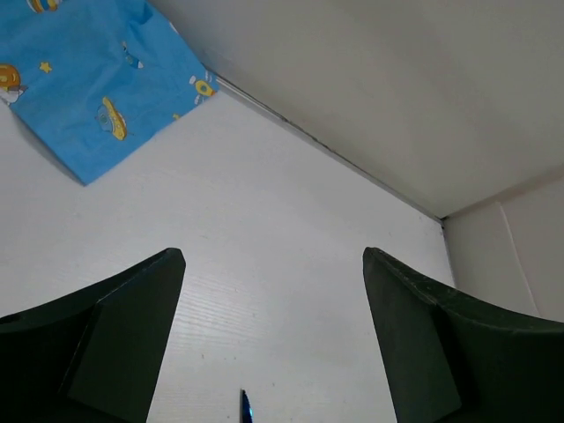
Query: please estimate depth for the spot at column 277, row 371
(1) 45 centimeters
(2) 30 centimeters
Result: (1)
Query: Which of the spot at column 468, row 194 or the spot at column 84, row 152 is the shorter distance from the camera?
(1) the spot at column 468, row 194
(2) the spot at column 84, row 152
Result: (2)
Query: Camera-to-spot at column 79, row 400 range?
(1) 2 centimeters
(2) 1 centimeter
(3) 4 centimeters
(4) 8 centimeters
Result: (4)
